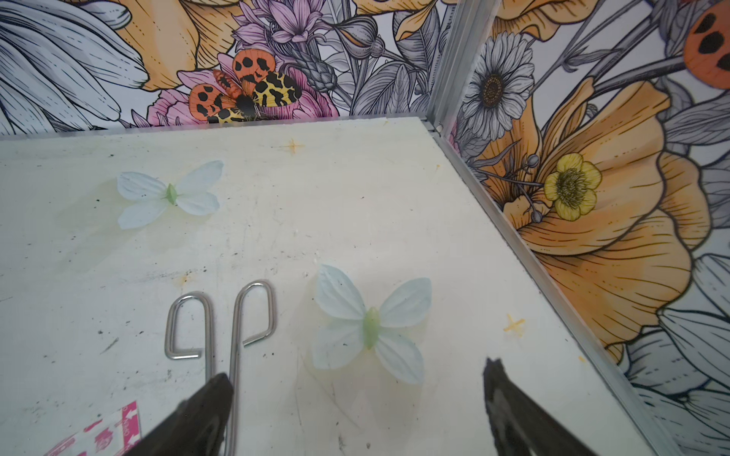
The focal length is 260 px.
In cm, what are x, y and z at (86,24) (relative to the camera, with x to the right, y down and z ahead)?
(-28.9, -21.4, 27.2)

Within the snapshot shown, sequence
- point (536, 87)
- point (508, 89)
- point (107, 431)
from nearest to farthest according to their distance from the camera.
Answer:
point (107, 431), point (536, 87), point (508, 89)

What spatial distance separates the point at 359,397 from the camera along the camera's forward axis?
0.178 metres

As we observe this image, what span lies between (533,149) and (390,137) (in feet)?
0.587

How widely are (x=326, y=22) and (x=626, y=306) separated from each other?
443mm

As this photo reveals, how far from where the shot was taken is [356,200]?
0.287 m

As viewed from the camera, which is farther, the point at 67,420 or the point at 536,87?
the point at 536,87

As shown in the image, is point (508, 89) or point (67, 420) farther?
point (508, 89)

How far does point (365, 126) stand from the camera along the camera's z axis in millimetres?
374

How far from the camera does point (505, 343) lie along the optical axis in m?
0.211

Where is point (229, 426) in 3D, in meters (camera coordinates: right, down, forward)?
(-0.082, 0.111, 0.161)

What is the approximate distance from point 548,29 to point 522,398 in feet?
1.177

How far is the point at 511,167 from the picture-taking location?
0.344m

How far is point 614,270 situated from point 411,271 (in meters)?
0.199

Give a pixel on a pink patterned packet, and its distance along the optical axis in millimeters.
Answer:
[99, 434], 154 millimeters

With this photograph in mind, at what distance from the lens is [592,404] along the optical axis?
19.3 centimetres

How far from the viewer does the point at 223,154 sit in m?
0.312

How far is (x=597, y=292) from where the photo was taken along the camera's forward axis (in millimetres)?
264
